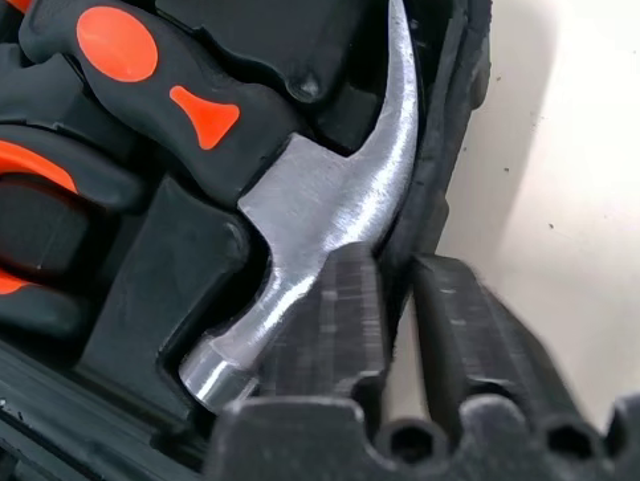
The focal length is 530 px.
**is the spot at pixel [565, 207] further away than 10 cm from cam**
yes

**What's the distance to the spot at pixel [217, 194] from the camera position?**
approximately 11.7 cm

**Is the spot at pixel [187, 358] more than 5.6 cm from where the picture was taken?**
yes

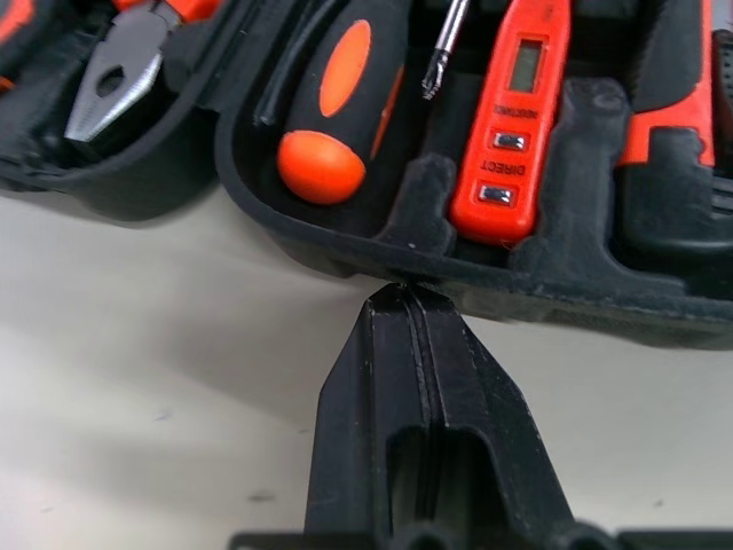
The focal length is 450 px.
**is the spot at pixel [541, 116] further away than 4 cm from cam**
yes

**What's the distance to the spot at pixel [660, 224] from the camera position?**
approximately 8.8 cm

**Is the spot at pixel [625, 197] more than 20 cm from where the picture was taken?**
no

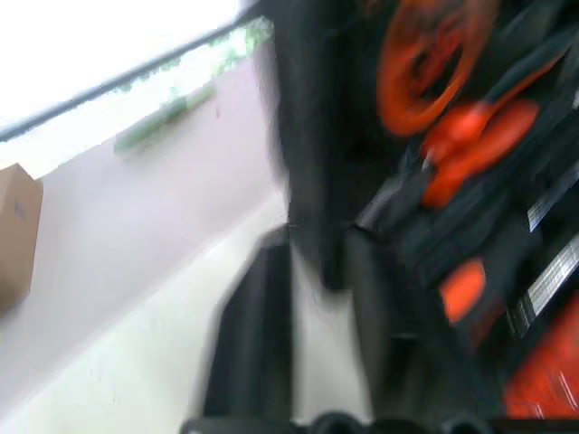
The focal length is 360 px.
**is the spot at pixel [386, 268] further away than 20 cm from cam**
no

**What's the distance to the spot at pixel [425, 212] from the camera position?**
approximately 12.8 cm

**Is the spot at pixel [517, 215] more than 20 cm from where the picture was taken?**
no

